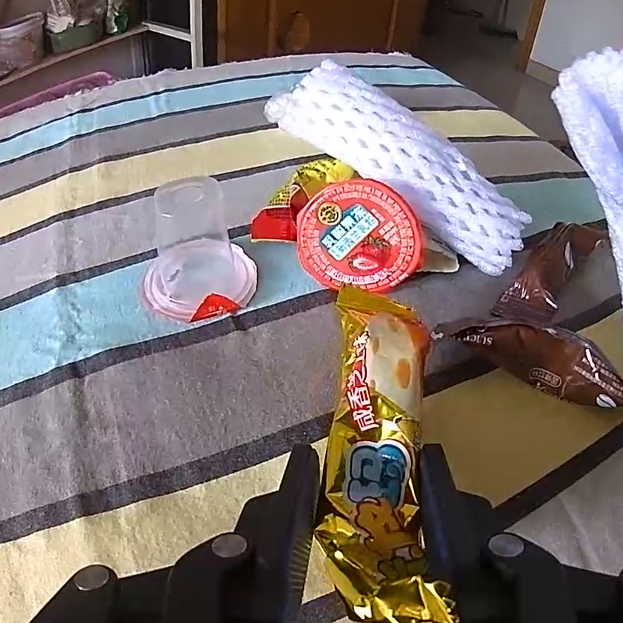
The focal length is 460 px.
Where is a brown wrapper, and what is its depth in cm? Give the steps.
Pixel: (555, 359)
Edge pixels: (533, 385), (562, 328)
Apparent size = sqrt((562 - 533)^2 + (385 - 328)^2) = 64 px
Physical size ≈ 2.3 cm
Distance = focal length * physical size / apparent size = 460 * 2.3 / 64 = 16.5 cm
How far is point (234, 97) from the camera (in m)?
0.298
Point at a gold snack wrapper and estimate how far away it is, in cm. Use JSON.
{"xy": [368, 519], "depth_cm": 10.4}
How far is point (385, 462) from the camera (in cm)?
11.2
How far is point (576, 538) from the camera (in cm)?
12.6
